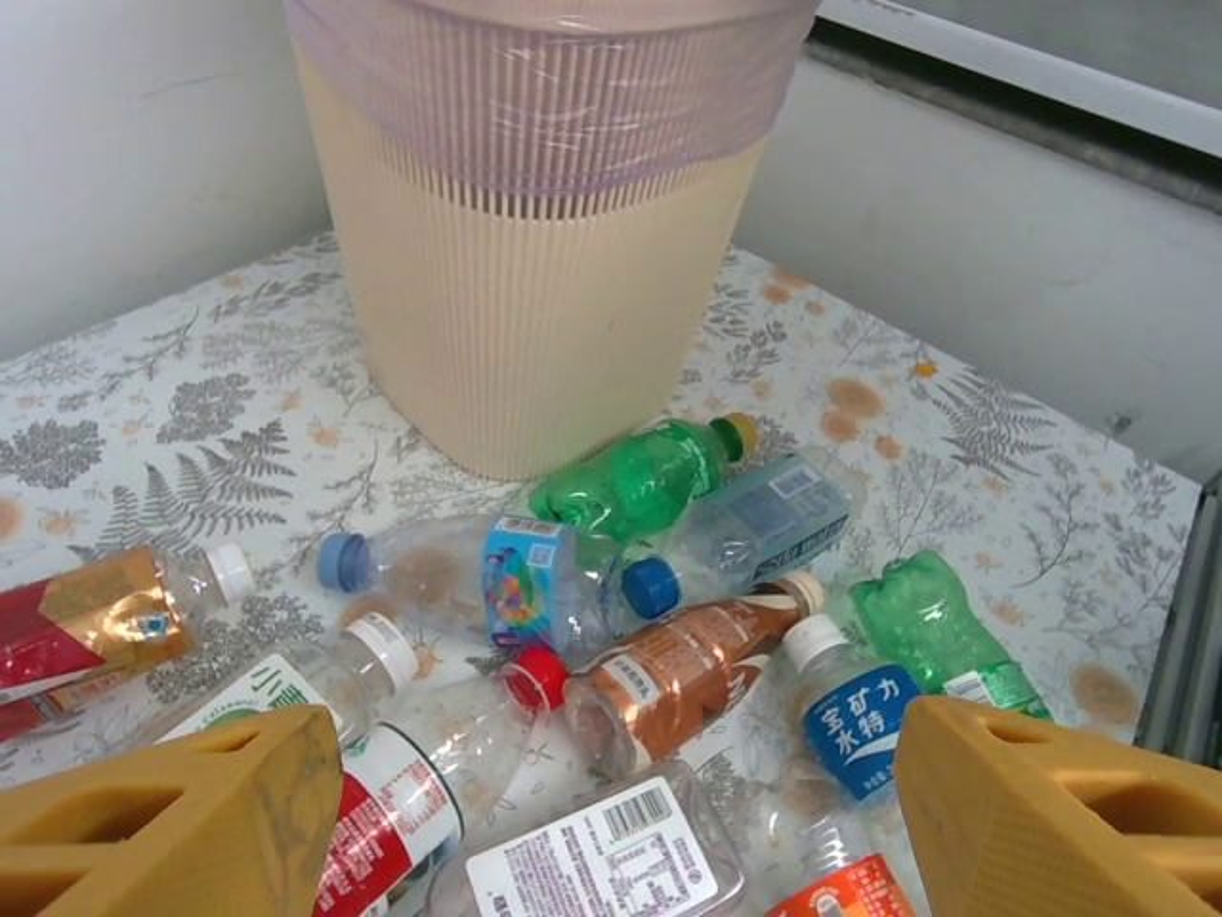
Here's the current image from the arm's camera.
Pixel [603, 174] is 0.223 m above the table.
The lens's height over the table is 0.377 m.
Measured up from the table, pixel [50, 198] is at 0.070 m.
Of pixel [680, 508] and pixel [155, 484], pixel [680, 508] is higher.
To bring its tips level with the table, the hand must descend 0.286 m.
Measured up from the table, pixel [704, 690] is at 0.053 m.
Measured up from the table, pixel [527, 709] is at 0.025 m.
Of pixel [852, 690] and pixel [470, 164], pixel [852, 690] is lower.
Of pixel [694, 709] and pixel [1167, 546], pixel [1167, 546] is lower.
